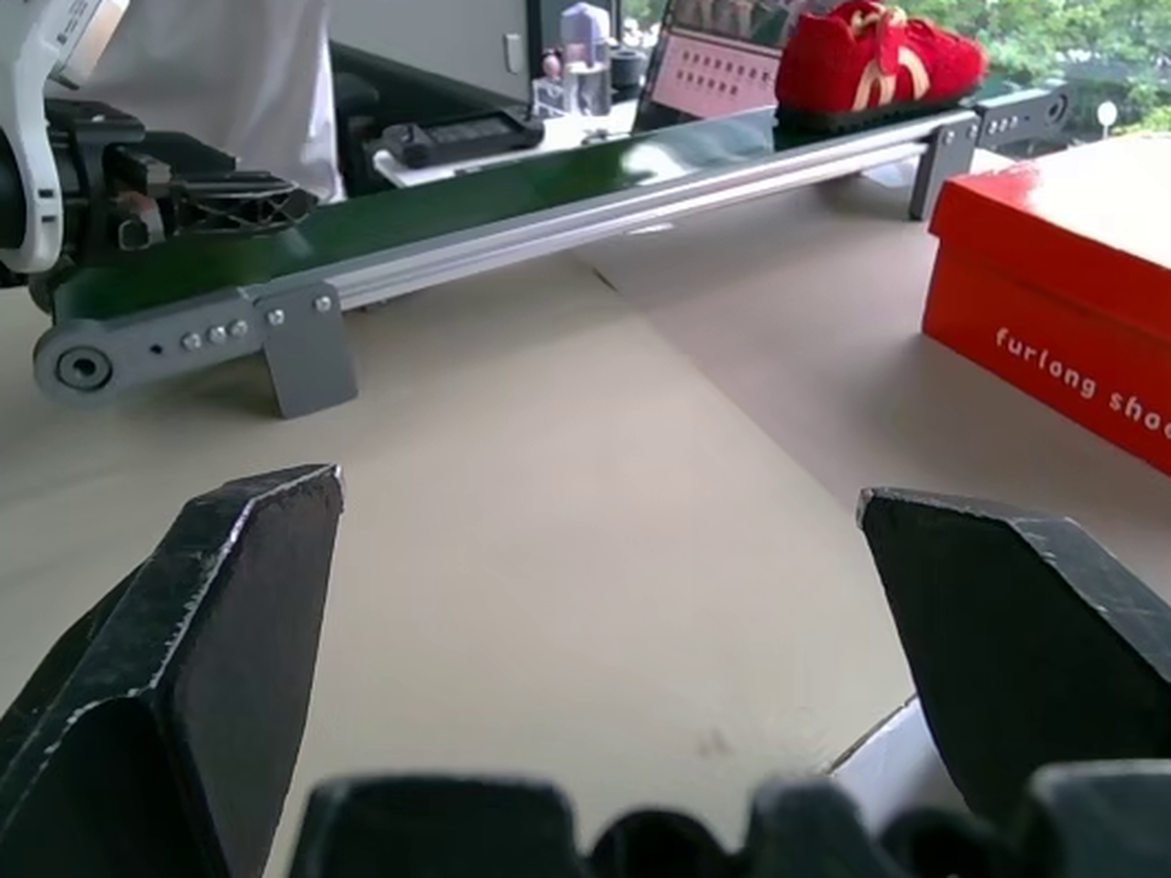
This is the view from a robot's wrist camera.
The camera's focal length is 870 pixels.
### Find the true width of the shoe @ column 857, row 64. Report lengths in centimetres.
~6.6 centimetres

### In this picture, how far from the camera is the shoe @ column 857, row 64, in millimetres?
~467 millimetres

